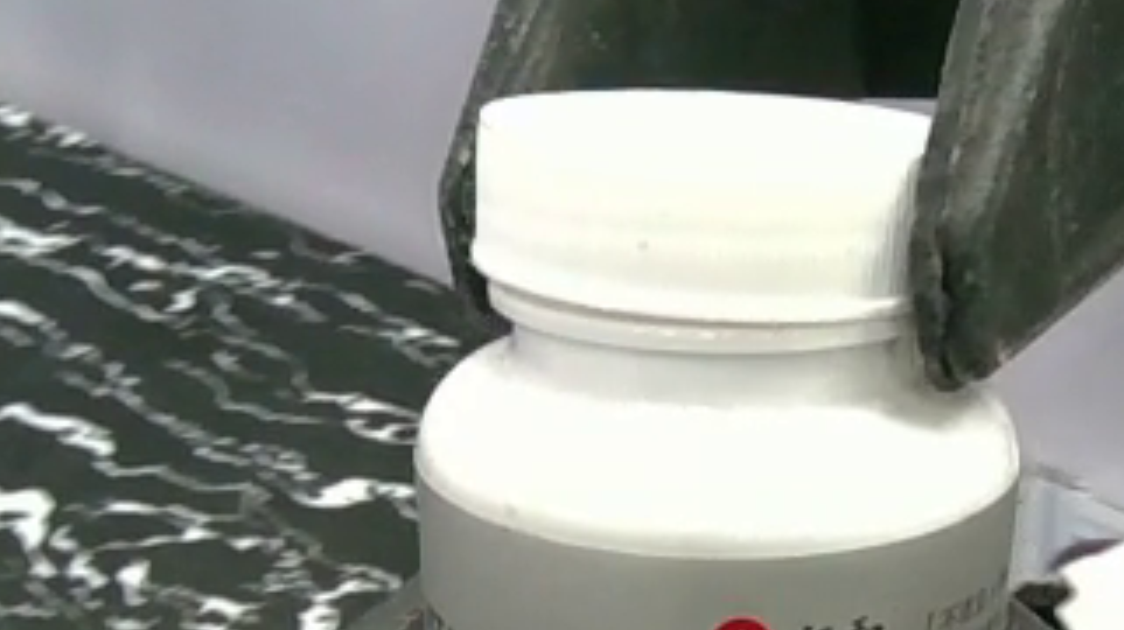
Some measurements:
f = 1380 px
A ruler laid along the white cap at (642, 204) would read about 32 mm.
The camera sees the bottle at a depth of 95 mm.
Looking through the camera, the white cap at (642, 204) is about 93 mm away.
